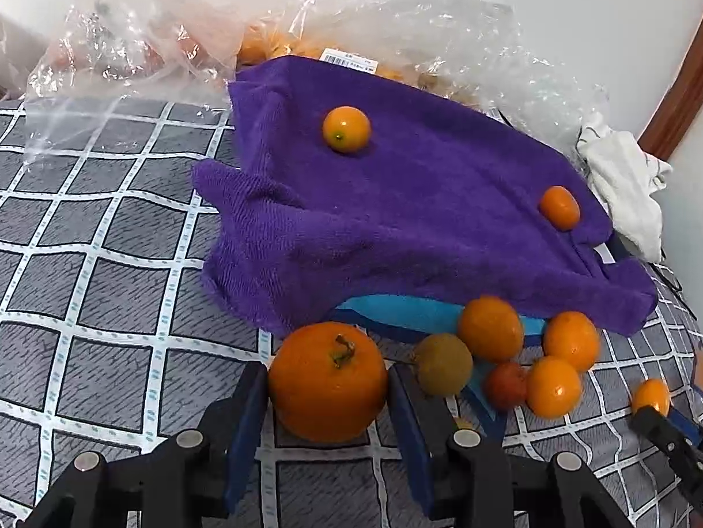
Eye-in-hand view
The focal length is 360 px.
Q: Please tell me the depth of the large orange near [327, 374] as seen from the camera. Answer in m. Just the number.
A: 0.102
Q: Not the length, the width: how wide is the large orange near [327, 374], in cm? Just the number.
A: 3.7
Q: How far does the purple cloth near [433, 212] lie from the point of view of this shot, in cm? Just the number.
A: 22.2
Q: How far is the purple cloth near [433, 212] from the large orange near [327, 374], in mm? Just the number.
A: 157
